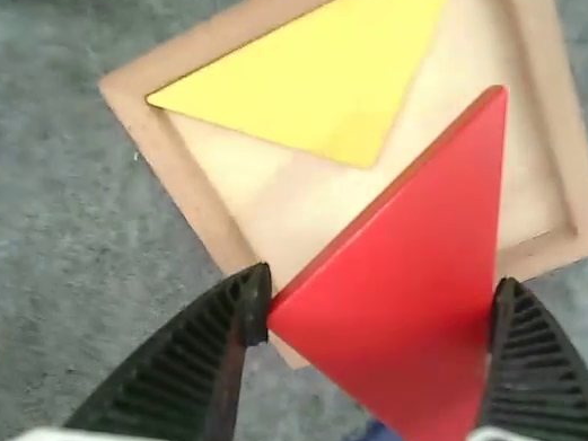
1. I'd like the distance from the camera to the red triangle at pixel 407,292. (in millimetres) No need to be exact. Say it as you would aloud.
One hundred sixteen millimetres.
2. Guess how far the spot at 79,1 is from the lens. (in millimetres) No need to be exact. Say it as you would aloud.
One hundred forty-nine millimetres.
3. Looking at this photo, what's the depth of the spot at 72,354 (millimetres)? No need to be exact. Say it as you would aloud.
Two hundred eleven millimetres.
4. dist the spot at 336,36 to the red triangle at pixel 407,292 (millimetres)? No need to be exact. Say it as you would aloud.
Eighty-one millimetres.
